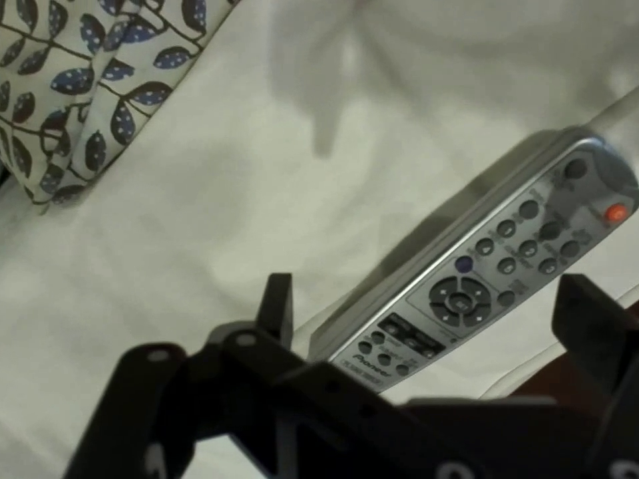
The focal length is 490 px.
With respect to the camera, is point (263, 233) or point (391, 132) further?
point (263, 233)

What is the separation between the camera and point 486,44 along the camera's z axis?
197 mm

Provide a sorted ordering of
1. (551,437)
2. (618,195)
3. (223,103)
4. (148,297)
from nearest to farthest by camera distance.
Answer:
(551,437) < (618,195) < (223,103) < (148,297)

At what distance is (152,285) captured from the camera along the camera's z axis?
257 millimetres

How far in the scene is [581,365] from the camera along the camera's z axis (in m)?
0.143

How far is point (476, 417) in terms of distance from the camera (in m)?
0.091

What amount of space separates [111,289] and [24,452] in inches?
5.37

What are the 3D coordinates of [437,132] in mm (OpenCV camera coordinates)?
(51, -46, 209)

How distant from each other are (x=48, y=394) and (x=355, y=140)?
0.235 metres

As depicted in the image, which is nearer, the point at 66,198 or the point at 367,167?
the point at 367,167

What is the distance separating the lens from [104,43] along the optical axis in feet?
0.728

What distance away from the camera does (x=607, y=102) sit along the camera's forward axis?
185mm

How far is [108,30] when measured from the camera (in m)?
0.224

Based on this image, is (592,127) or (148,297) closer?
(592,127)

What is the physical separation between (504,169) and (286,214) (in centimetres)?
10.0

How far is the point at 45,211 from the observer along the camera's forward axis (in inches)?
9.54

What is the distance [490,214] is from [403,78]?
72 mm

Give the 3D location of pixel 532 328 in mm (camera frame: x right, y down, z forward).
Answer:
(107, 45, 244)

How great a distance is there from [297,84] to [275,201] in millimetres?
55

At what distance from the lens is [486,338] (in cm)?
24.6

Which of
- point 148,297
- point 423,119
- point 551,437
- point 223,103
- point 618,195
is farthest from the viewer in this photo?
point 148,297

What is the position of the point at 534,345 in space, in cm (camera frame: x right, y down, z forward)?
(11.2, 5.5, 25.1)

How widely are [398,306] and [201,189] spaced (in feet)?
0.367
